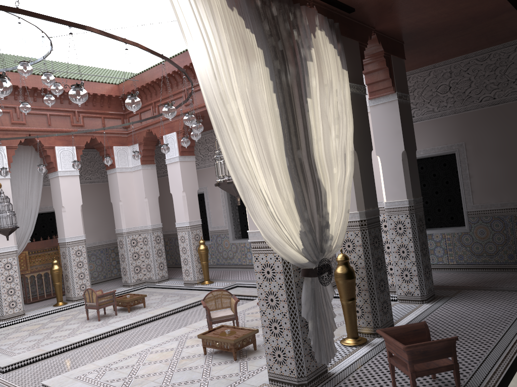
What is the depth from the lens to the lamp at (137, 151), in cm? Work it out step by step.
Opposite edges: (132, 124), (133, 158)
Real span across the line of sight ≈ 32.1 cm
Span in pixels = sqrt((133 - 132)^2 + (158 - 124)^2) = 34 px
Focal length ≈ 450 px
Distance = focal length * real span / span in pixels = 450 * 32.1 / 34 = 424.9 cm
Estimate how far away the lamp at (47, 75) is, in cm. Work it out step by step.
Opposite edges: (51, 41), (55, 83)
Real span across the line of sight ≈ 25.5 cm
Span in pixels = sqrt((55 - 51)^2 + (83 - 41)^2) = 42 px
Distance = focal length * real span / span in pixels = 450 * 25.5 / 42 = 273.2 cm
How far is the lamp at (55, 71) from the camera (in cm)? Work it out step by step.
Opposite edges: (69, 42), (59, 94)
Real span across the line of sight ≈ 35.7 cm
Span in pixels = sqrt((69 - 59)^2 + (94 - 42)^2) = 53 px
Distance = focal length * real span / span in pixels = 450 * 35.7 / 53 = 303.1 cm
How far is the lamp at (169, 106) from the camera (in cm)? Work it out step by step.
Opposite edges: (162, 60), (174, 117)
Real span across the line of sight ≈ 31.8 cm
Span in pixels = sqrt((174 - 162)^2 + (117 - 60)^2) = 58 px
Distance = focal length * real span / span in pixels = 450 * 31.8 / 58 = 246.7 cm
